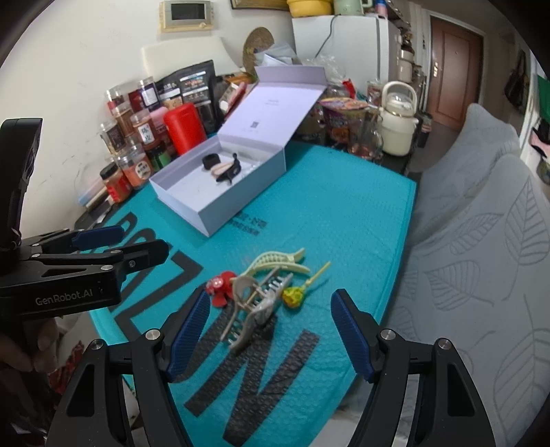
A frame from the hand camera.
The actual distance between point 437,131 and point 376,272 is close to 325.3 cm.
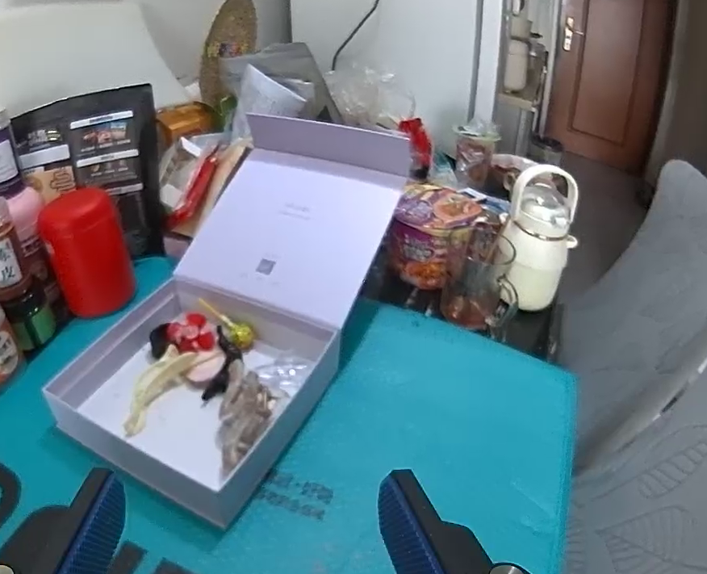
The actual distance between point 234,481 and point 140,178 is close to 44.0 cm.
